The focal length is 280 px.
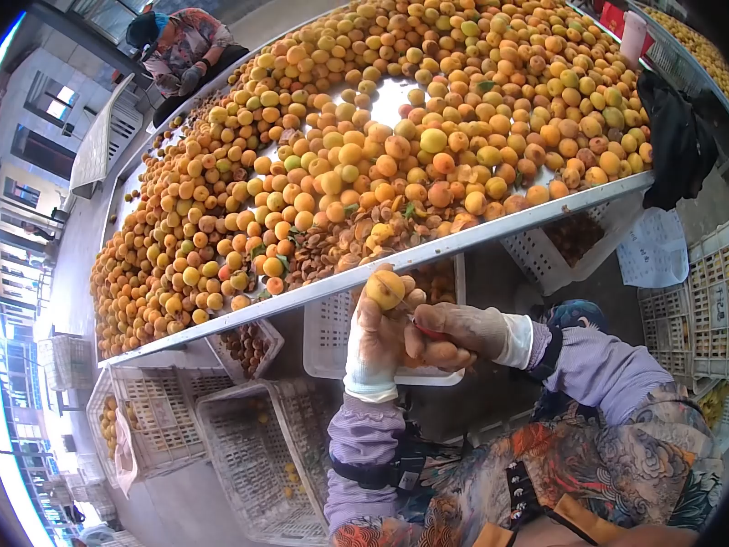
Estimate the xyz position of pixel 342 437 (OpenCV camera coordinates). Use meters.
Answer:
(-0.027, 0.206, 0.308)

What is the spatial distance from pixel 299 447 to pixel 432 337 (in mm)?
559

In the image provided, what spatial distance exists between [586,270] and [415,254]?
1.371ft

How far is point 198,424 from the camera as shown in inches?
26.75

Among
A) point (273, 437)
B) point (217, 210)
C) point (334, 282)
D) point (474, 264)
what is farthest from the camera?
point (273, 437)

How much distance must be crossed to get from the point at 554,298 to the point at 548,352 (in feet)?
1.791

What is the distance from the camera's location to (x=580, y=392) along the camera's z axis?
0.806 feet

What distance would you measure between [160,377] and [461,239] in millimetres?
950

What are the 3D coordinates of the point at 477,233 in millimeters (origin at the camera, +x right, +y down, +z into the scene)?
(165, -59, 382)

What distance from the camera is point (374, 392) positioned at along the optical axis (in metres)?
0.318

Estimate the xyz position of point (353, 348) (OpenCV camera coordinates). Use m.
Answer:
(-0.013, 0.088, 0.322)

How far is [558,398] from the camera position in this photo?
0.332m

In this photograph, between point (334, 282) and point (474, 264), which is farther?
point (474, 264)

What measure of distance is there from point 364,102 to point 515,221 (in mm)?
431

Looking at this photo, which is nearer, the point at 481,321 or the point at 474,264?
the point at 481,321

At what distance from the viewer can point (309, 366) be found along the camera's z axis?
61.1 cm

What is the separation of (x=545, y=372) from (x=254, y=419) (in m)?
0.960

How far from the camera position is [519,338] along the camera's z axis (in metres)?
0.284

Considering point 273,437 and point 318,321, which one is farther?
point 273,437

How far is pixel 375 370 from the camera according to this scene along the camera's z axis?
315 mm

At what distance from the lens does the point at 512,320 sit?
299 mm

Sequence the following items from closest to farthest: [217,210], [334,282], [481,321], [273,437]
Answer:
[481,321] < [334,282] < [217,210] < [273,437]

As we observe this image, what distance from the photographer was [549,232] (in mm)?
693
